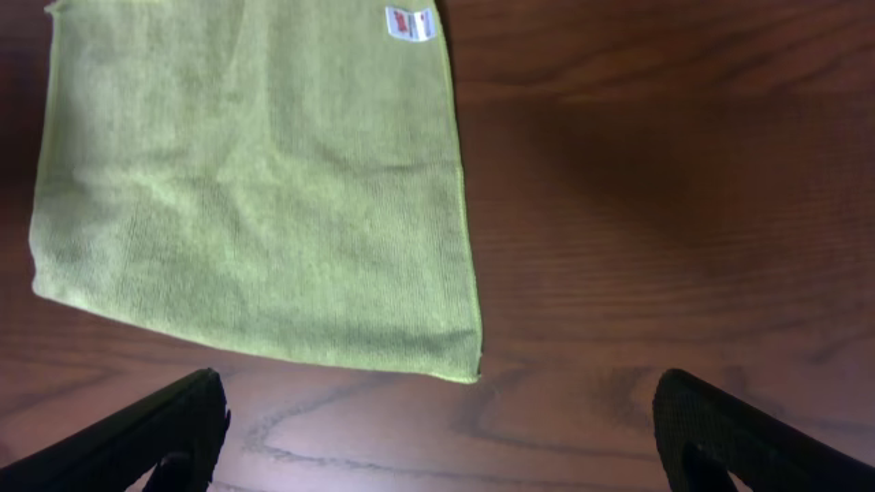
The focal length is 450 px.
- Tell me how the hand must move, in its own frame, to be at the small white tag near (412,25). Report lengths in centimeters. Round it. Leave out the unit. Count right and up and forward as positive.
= -2, 8, 28
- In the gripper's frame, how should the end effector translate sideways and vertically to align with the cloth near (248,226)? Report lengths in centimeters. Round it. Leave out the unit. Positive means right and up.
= -13, -5
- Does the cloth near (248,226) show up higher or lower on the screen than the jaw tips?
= higher
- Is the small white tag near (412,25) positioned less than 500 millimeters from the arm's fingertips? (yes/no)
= yes
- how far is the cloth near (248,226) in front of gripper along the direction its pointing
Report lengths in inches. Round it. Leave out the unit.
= 8
